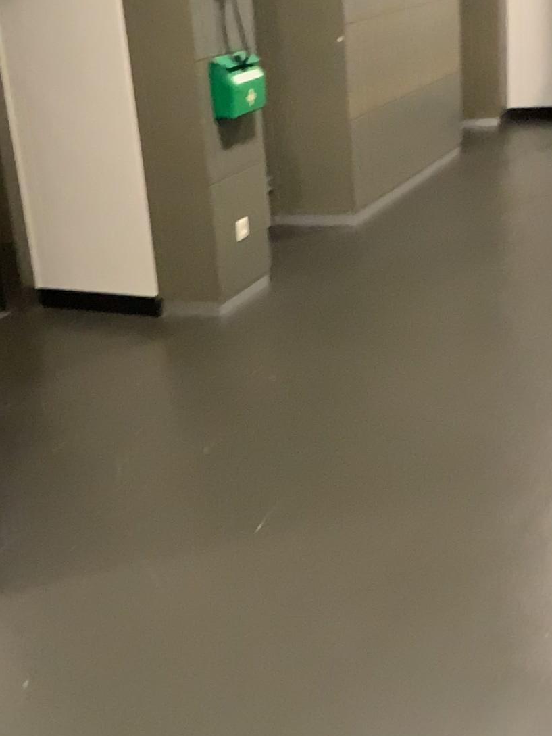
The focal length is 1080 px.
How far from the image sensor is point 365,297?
15.7ft

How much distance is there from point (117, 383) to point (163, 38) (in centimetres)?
142

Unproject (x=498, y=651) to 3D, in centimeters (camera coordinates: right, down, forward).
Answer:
(48, 61, 236)

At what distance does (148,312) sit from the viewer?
4.73 meters

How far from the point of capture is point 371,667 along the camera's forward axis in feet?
7.68

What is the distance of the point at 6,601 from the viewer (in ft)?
8.86

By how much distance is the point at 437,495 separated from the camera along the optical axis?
3.05 metres

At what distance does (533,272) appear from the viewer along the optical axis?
4968mm

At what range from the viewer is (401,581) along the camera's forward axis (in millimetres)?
2648

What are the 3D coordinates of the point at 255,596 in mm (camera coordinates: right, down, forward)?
(-51, 548, 2639)

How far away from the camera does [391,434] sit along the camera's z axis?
11.3ft

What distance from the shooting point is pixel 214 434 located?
357cm

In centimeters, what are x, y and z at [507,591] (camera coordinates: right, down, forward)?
(54, 52, 258)
